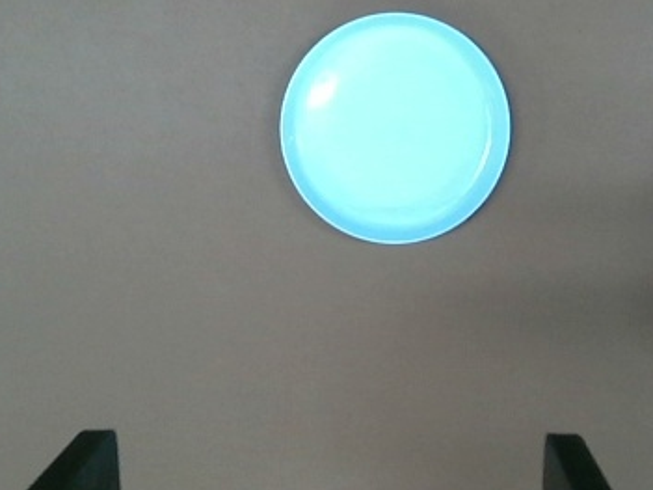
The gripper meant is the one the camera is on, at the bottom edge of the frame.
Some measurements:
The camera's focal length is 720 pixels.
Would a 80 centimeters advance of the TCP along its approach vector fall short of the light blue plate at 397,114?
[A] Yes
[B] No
B
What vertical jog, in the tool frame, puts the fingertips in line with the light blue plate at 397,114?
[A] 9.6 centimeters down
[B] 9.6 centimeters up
B
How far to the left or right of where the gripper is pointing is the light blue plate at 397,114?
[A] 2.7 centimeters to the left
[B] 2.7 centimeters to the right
B
